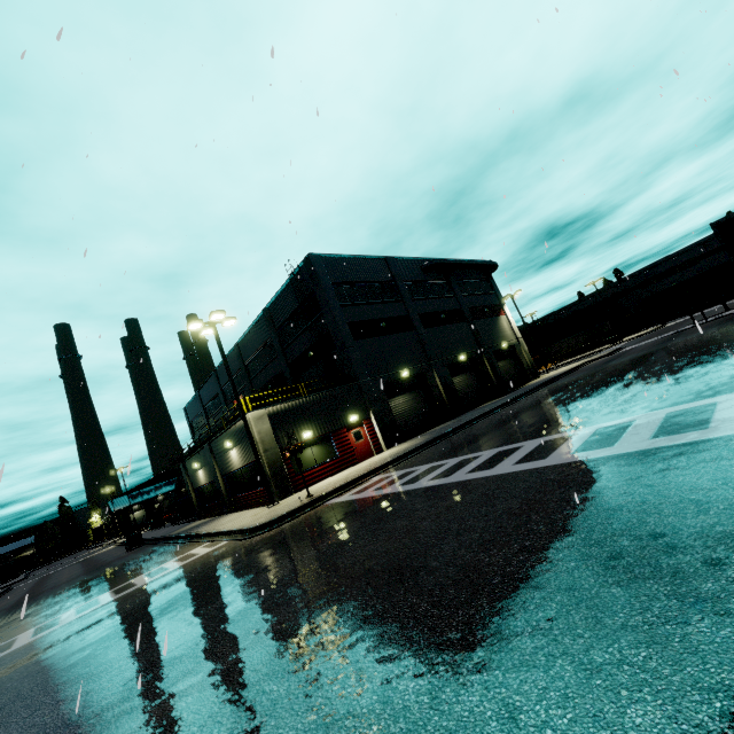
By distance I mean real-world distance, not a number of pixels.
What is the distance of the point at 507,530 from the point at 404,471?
912cm

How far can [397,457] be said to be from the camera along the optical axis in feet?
57.7

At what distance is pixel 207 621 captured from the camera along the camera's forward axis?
20.7 feet

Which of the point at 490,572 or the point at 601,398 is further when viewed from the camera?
the point at 601,398

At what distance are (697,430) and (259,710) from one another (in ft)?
23.9

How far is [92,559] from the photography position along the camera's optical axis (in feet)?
132

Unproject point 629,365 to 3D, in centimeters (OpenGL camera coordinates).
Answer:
(1427, 9, -1998)

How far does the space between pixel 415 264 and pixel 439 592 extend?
32.9 meters

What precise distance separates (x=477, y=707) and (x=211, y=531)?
17636mm

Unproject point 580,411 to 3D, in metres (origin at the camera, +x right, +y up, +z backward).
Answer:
(7.02, -1.45, -12.04)

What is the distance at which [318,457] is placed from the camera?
2141 centimetres

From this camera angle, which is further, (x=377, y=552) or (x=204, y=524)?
(x=204, y=524)

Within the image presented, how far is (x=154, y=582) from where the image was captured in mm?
11922

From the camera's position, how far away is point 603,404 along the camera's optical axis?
458 inches

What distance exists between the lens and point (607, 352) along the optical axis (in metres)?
36.8

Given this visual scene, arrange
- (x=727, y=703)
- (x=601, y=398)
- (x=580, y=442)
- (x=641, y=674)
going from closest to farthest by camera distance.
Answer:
(x=727, y=703) → (x=641, y=674) → (x=580, y=442) → (x=601, y=398)

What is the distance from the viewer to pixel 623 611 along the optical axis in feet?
9.30

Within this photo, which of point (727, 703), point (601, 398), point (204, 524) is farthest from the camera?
point (204, 524)

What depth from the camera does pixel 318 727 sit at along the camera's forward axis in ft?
9.49

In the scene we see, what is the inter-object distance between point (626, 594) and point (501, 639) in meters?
1.08

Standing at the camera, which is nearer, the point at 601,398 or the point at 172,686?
the point at 172,686

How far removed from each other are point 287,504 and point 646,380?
49.1 ft

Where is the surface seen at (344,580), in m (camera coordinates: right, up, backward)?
(-0.34, -3.30, -5.66)
